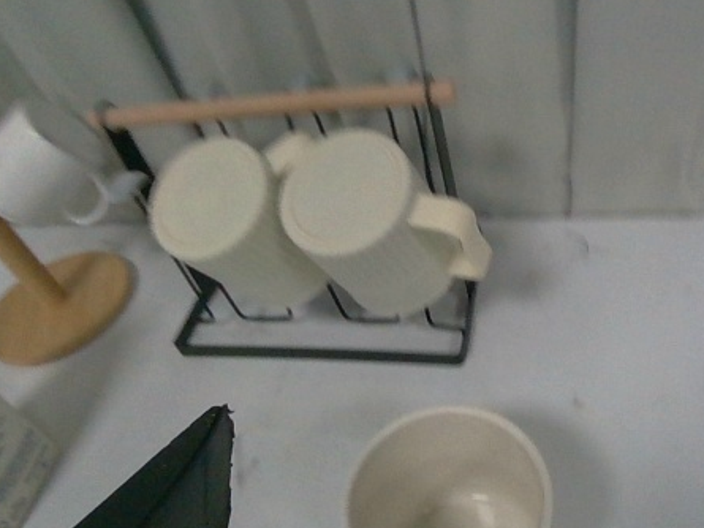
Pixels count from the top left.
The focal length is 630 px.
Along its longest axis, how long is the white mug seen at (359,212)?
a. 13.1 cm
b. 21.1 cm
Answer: a
